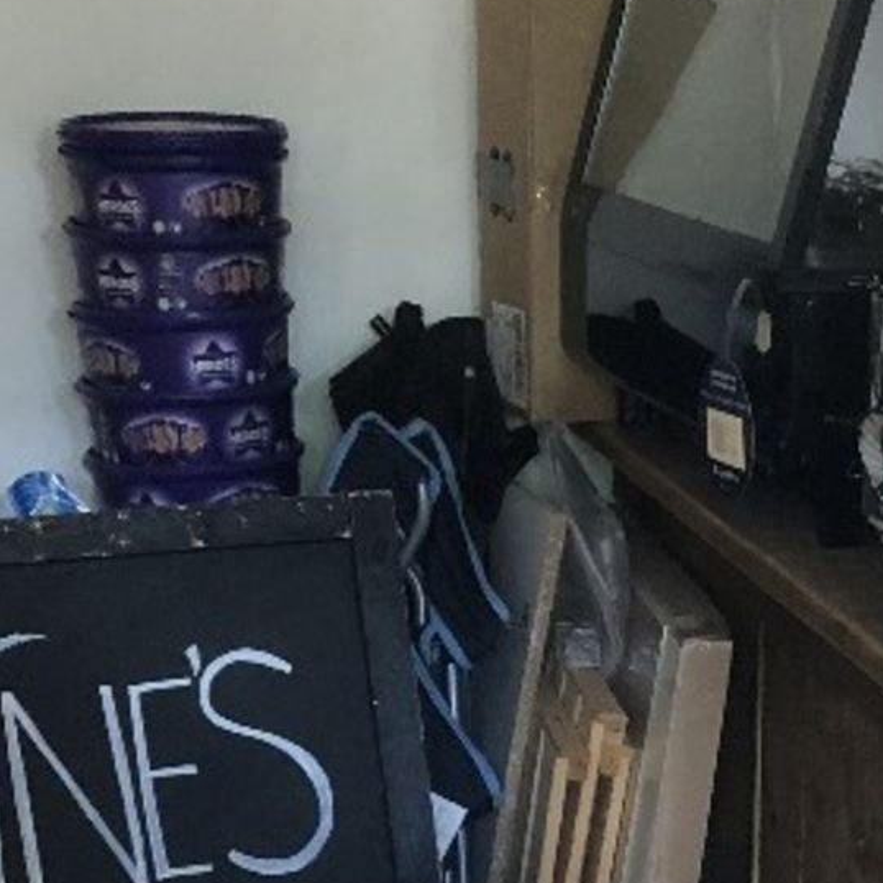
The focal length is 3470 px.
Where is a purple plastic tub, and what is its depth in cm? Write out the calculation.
Location: (176, 173)
Edge pixels: (69, 169), (279, 179)
Apparent size = √((279 - 69)² + (179 - 169)²) = 210 px
True size ≈ 19.4 cm
Depth = focal length · true size / apparent size = 3470 · 19.4 / 210 = 320.6 cm
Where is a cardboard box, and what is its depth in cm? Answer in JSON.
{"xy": [539, 160], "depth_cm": 328.5}
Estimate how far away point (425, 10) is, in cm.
337.5
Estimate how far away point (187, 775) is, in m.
2.722
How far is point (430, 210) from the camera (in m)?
3.442
